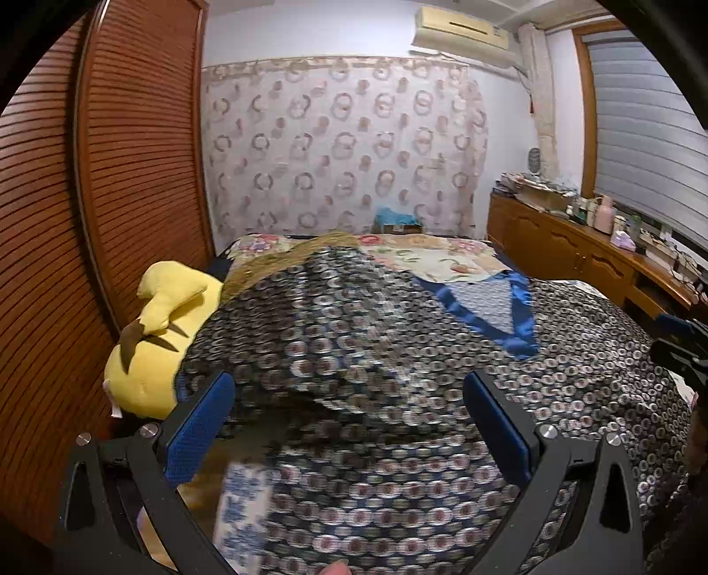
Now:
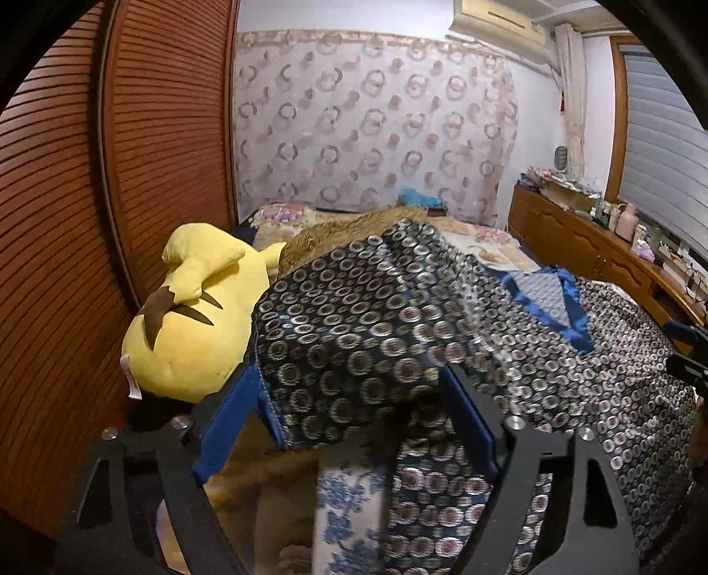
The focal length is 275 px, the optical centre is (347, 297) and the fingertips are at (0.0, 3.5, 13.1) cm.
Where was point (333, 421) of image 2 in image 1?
[224, 421]
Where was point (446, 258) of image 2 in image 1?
[356, 279]
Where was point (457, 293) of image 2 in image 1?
[356, 311]
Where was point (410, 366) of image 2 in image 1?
[275, 377]
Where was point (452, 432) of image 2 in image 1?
[325, 436]
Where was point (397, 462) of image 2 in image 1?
[276, 459]
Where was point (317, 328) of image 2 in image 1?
[225, 348]
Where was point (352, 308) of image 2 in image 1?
[257, 331]
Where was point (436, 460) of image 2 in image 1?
[314, 461]
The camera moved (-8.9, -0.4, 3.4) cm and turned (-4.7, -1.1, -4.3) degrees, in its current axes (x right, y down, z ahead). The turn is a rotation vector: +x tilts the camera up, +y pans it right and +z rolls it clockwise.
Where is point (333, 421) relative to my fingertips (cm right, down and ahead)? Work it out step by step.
Match in image 1: (224, 421)
Lens distortion: too large to triangulate
Depth ≈ 16.2 cm
Right of the camera ≈ -0.9 cm
Down from the camera ≈ 7.9 cm
Offset = (right, down, depth) - fingertips = (-0.9, 7.9, 16.2) - (0.0, 3.5, 13.1) = (-0.9, 4.4, 3.1) cm
If I closed now, would that point be between the fingertips? no
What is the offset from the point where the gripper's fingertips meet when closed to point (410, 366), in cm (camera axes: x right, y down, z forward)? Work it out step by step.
Match in image 1: (275, 377)
Lens distortion: small
With the camera's turn undone = (275, 377) rotated by (4.7, 1.1, 4.3) degrees = (277, 347)
Parallax in x = 277 - 410 = -133 px
Pixels from centre = 277 - 347 = -70 px
Depth = (focal length × move right - pixels from centre × move ahead) / parallax = (275 × (-8.9) - (-70) × 3.4) / (-133) = (-2447.5 - (-238)) / (-133) = -2209.5 / (-133) = 16.6 cm
Right of the camera ≈ 4.0 cm
Down from the camera ≈ 4.4 cm
Offset = (right, down, depth) - fingertips = (4.0, 4.4, 16.6) - (0.0, 3.5, 13.1) = (4.0, 0.9, 3.5) cm
If I closed now, would that point be between the fingertips? no
